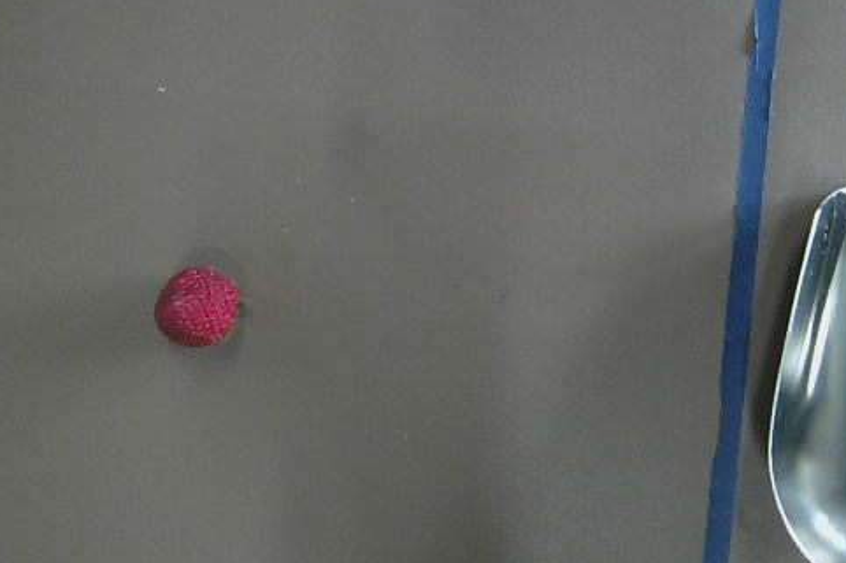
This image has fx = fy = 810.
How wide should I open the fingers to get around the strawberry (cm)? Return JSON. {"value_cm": 3.0}
